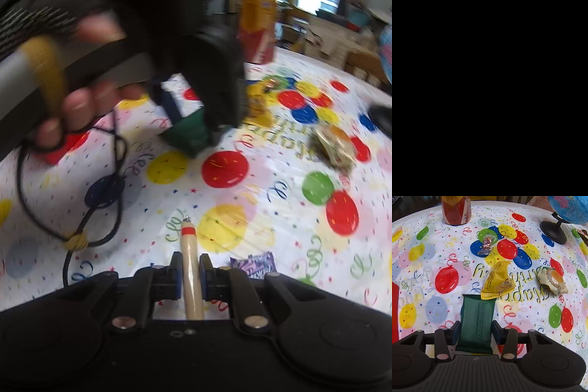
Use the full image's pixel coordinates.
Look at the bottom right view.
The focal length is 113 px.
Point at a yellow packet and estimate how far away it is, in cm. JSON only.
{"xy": [498, 280], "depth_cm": 15.1}
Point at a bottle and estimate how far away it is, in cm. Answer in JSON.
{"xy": [455, 209], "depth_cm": 18.8}
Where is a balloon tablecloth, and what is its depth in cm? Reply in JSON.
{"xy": [447, 245], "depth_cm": 21.3}
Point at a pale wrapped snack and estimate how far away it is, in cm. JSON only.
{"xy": [552, 280], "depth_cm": 15.7}
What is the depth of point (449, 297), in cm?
17.8
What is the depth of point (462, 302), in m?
0.175
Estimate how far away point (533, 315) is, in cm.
16.8
